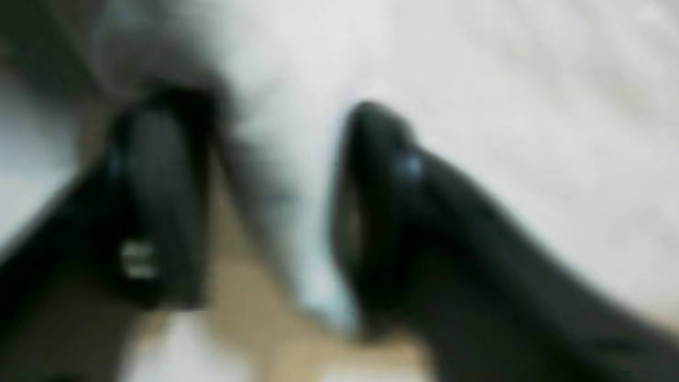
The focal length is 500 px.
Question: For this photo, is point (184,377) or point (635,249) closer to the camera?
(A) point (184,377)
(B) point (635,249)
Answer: A

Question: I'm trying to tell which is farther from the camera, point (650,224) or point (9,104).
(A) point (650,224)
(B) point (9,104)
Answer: A

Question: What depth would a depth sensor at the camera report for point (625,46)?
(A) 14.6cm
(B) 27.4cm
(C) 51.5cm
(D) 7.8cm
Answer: A

